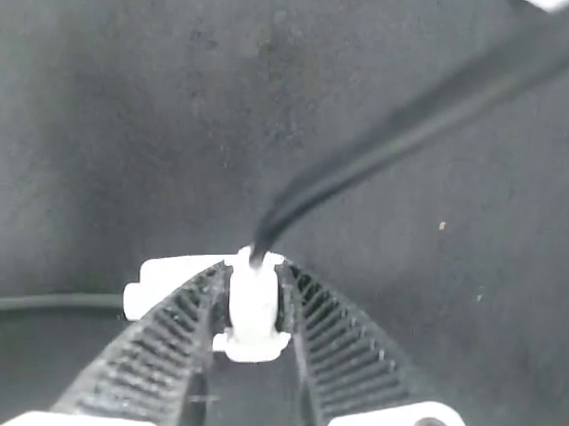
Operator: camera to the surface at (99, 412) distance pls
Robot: 79 mm
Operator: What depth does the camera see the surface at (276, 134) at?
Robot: 178 mm
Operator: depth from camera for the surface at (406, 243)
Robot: 170 mm
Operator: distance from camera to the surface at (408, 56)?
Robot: 179 mm
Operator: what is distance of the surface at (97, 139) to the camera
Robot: 181 mm
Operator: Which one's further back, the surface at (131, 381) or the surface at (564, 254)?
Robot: the surface at (564, 254)
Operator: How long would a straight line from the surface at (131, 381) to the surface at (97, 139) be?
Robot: 120 mm
